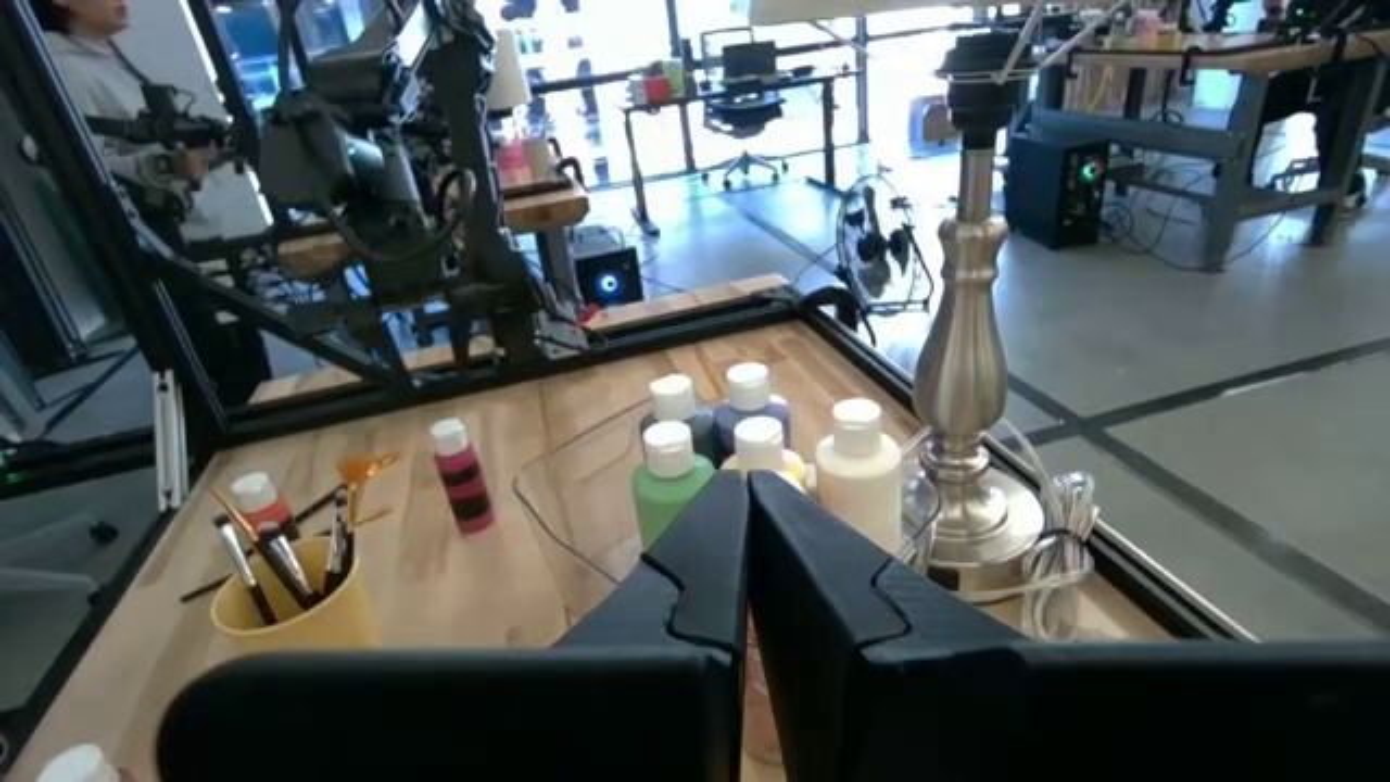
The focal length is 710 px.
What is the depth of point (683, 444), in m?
0.39
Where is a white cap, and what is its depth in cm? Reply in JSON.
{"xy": [667, 446], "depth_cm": 39.2}
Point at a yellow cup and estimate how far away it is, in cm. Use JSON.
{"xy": [335, 626], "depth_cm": 40.9}
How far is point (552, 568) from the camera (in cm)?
56.0
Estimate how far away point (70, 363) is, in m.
2.67
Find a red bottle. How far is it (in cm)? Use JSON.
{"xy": [457, 455], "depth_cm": 58.4}
